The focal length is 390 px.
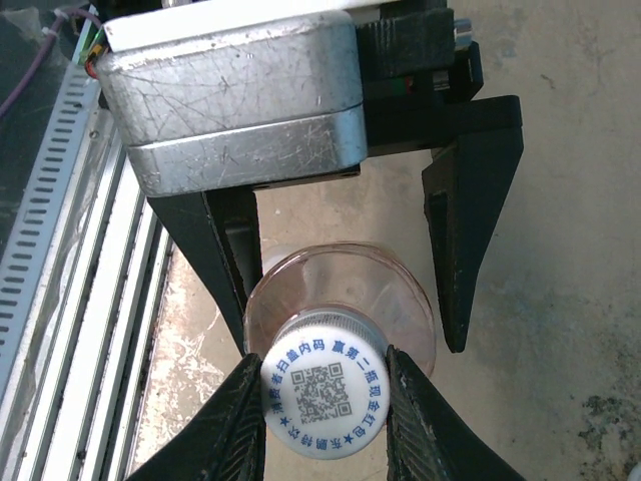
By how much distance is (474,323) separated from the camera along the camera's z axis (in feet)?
1.155

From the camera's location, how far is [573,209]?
38.5 cm

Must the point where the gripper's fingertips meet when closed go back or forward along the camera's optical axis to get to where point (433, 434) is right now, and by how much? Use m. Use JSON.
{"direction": "back", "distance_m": 0.037}

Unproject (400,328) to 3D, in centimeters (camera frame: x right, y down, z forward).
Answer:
(2.5, 2.8, 12.4)

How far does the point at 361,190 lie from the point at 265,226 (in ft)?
0.325

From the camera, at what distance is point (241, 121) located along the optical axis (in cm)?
6.1

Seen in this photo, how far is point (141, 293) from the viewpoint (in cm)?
35.7

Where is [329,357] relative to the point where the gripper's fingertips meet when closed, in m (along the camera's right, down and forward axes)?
(0.000, -0.007, -0.010)

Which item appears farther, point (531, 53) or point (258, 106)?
point (531, 53)

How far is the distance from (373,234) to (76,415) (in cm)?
29.8

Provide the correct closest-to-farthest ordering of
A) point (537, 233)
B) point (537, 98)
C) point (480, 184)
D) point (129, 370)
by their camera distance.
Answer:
point (480, 184) < point (129, 370) < point (537, 233) < point (537, 98)

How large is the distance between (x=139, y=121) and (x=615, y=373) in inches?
16.76

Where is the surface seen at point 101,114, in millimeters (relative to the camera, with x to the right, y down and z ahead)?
(-226, -127, 401)

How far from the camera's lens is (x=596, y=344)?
34.9 centimetres

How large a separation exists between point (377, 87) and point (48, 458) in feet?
1.248

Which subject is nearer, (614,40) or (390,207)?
(390,207)

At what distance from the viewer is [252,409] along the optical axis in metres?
0.066

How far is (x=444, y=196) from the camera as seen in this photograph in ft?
0.403

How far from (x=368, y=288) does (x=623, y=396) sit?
0.348 metres

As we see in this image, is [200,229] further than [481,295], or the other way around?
[481,295]

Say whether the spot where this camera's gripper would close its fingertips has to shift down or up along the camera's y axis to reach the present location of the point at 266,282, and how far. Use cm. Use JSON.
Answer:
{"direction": "up", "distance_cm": 1.8}

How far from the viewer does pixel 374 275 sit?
0.419ft

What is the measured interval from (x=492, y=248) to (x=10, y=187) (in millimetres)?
469

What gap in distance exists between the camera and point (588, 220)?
383 millimetres

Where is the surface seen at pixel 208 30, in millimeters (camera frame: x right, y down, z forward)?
(-18, -33, 62)

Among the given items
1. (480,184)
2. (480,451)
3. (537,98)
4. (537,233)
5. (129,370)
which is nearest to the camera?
(480,451)

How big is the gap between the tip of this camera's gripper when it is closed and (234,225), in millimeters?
60
